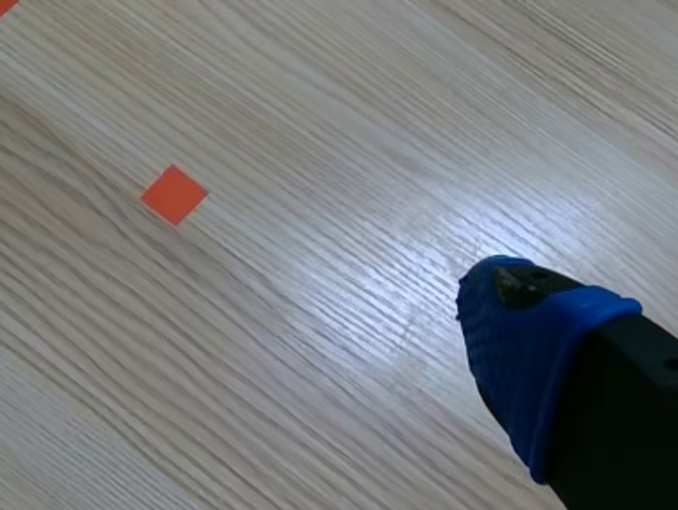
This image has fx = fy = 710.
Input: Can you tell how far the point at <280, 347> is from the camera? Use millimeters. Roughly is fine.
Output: I'd say 272mm.
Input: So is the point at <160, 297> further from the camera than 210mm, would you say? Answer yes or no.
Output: yes
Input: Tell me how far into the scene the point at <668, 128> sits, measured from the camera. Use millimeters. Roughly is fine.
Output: The depth is 353mm.
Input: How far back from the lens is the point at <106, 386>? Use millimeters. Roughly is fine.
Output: Approximately 251mm.
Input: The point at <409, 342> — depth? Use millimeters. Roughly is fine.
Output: Around 285mm.
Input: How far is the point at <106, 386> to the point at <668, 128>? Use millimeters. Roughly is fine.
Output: It comes to 288mm.
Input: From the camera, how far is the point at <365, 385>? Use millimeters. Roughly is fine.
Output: 275mm from the camera.
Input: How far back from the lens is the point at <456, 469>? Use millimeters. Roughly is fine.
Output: 273mm or so.
